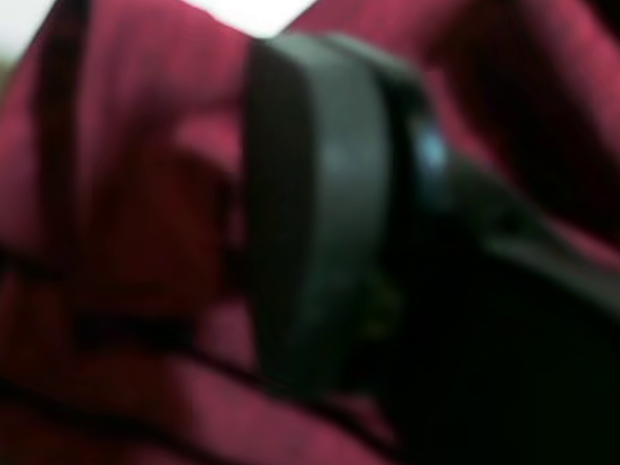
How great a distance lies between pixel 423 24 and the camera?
0.17 metres

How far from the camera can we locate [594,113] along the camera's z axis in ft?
0.58

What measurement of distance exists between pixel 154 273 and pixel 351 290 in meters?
0.06

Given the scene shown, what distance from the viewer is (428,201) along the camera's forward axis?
0.09 metres

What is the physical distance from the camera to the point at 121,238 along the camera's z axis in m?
0.14

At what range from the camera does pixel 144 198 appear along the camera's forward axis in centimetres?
14.2

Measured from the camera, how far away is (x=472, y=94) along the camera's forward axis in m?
0.17

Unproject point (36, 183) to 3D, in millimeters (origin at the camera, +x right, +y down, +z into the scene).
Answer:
(-46, -8, 140)

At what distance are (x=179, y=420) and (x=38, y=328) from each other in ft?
0.09

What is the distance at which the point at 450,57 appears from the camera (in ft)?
0.57

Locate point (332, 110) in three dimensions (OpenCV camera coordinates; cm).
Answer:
(0.2, -1.2, 8.7)

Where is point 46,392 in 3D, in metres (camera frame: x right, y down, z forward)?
(-0.045, 0.027, 0.142)

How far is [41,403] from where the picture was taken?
0.14 metres

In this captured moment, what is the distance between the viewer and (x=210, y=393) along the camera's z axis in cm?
14.9

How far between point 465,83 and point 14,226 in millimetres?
91

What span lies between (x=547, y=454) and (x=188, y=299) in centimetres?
7.8

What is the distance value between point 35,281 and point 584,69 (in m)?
0.11
